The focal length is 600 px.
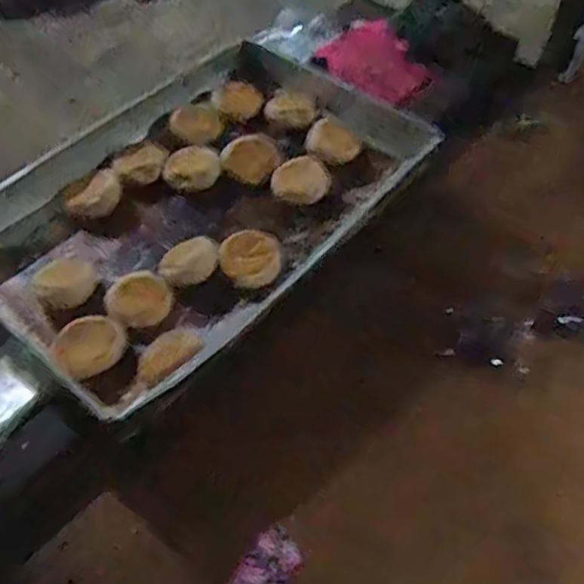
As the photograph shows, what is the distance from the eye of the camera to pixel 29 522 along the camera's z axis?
2.057 ft

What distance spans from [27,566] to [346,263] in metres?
0.514

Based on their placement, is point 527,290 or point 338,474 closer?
point 338,474

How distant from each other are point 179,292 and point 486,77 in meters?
0.731

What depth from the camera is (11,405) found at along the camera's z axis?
2.226 ft

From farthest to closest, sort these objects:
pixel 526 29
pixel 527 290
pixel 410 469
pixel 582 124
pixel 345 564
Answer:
pixel 526 29 > pixel 582 124 > pixel 527 290 > pixel 410 469 > pixel 345 564

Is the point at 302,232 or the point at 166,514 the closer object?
the point at 166,514

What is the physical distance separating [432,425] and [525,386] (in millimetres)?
140

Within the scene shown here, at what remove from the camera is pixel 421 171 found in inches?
35.63

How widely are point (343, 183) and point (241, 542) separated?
0.531 metres

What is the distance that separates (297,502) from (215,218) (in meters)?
0.421

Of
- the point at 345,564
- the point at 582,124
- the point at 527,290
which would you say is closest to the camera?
the point at 345,564

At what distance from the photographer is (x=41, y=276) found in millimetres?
791

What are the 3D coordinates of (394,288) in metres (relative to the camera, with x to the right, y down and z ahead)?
(0.135, -0.004, 0.812)

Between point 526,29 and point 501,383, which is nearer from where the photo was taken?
point 501,383

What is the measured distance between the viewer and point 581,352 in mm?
814

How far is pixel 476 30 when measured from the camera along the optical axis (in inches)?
44.95

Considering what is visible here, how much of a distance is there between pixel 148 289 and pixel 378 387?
321 millimetres

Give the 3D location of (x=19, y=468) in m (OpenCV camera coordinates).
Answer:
(-0.305, 0.198, 0.650)

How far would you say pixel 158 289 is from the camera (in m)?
0.760

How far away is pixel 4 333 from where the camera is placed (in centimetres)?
74.1

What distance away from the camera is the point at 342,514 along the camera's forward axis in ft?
2.249

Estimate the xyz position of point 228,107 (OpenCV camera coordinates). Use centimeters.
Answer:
(-10.9, -31.5, 104.8)
